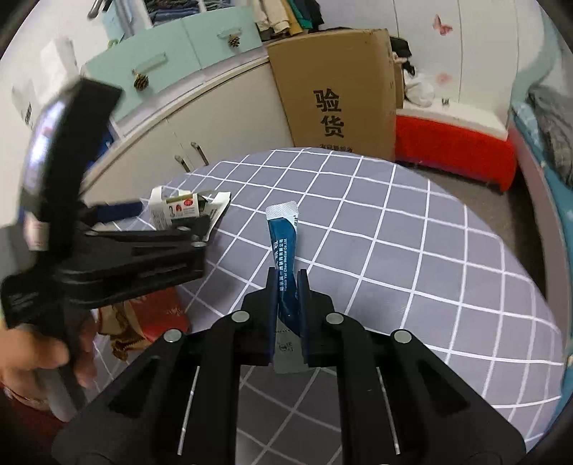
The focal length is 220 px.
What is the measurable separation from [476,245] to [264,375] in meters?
0.182

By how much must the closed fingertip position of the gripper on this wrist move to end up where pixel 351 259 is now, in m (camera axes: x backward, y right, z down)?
(-0.026, 0.045, -0.008)

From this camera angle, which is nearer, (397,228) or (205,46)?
(397,228)

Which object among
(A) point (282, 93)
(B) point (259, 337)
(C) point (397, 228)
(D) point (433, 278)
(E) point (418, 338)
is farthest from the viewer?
(A) point (282, 93)

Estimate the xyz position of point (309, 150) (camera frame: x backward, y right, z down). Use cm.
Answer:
(-26.3, 2.7, -8.7)

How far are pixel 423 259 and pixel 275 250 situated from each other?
0.350 feet

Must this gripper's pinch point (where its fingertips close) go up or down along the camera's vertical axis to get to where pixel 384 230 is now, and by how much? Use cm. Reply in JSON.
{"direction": "up", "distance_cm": 2.8}

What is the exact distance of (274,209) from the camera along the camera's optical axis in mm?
146

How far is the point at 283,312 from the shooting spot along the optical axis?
110mm

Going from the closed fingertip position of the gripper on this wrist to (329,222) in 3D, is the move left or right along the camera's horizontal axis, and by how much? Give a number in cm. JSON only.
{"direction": "right", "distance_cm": 3.3}

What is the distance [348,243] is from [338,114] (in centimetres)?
78.7

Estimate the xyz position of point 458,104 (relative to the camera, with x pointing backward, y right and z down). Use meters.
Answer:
(-0.899, 1.034, -0.703)

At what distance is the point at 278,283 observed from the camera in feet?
0.366

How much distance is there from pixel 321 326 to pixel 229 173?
241mm

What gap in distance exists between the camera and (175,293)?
17.0 centimetres

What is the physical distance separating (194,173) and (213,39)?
2.284 ft

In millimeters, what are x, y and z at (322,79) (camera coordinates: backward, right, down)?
(-704, 130, -530)

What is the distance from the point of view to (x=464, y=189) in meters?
0.980

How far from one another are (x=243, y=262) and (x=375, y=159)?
0.561 ft

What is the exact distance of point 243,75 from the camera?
687mm

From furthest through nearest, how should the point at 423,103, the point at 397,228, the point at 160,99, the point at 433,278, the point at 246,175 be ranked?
the point at 423,103
the point at 160,99
the point at 246,175
the point at 397,228
the point at 433,278

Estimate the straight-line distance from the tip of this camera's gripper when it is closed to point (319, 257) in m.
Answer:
0.043

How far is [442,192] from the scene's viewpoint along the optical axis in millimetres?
169

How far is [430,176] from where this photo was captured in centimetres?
110.6

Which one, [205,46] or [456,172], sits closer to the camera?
[205,46]

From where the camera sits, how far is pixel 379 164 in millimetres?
215

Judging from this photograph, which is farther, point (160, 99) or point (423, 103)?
point (423, 103)
